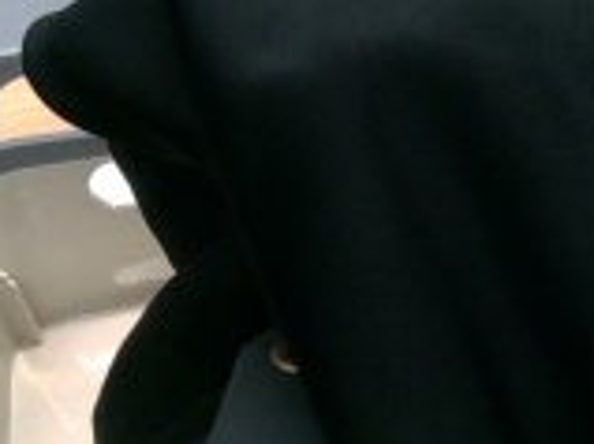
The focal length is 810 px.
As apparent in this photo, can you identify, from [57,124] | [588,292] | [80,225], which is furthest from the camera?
[57,124]

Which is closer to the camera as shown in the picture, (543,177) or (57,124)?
(543,177)

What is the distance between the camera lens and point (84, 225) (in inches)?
12.62

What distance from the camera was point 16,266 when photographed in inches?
12.55

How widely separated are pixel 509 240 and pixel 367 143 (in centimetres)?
1.5

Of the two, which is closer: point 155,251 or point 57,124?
point 155,251

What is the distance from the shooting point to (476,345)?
0.219 feet

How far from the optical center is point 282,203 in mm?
70

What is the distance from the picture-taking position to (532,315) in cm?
6.7

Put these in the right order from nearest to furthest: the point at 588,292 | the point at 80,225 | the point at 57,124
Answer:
the point at 588,292 < the point at 80,225 < the point at 57,124

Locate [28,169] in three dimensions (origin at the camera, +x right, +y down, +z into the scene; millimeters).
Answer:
(-96, -19, 300)

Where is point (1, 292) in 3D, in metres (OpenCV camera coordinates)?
(-0.110, 0.026, 0.318)

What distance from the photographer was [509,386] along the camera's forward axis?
66 millimetres

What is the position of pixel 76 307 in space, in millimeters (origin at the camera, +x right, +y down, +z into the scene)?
(-89, 35, 344)

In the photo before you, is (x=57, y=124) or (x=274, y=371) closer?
(x=274, y=371)

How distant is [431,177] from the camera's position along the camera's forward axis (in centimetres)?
6.8

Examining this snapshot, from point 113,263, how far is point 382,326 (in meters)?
0.28

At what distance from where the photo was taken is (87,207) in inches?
12.41

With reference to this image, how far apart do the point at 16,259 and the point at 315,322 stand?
271 mm

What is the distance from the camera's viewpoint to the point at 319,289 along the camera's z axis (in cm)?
6.8

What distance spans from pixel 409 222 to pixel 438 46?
0.02 meters

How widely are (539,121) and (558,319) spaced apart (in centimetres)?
1.7
